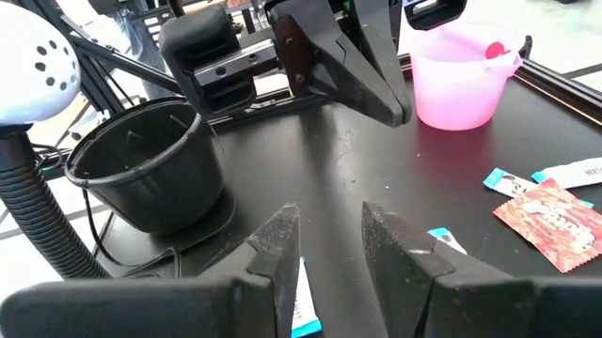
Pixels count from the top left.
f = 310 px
Tell me the distance between the camera and the spot at (x=575, y=38).
A) 113.8 cm B) 213.2 cm
-> B)
Which one is more distant from the lens: the spot at (x=173, y=134) or the spot at (x=481, y=86)?
A) the spot at (x=481, y=86) B) the spot at (x=173, y=134)
-> B)
Check the photo: how much farther is the spot at (x=535, y=37) than the spot at (x=282, y=159)?
A) 345.0 cm B) 177.1 cm
-> B)
Would you say the spot at (x=331, y=241) or the spot at (x=428, y=104) is farther from the camera?
A) the spot at (x=331, y=241) B) the spot at (x=428, y=104)
-> B)
Now find how far the spot at (x=282, y=159) is from the spot at (x=331, y=241).
A) 18.5 cm B) 12.4 cm
-> A)
Give me the direct distance from the spot at (x=535, y=37) to the spot at (x=428, y=104).
A) 256.6 cm B) 104.7 cm C) 163.9 cm D) 66.9 cm
-> A)
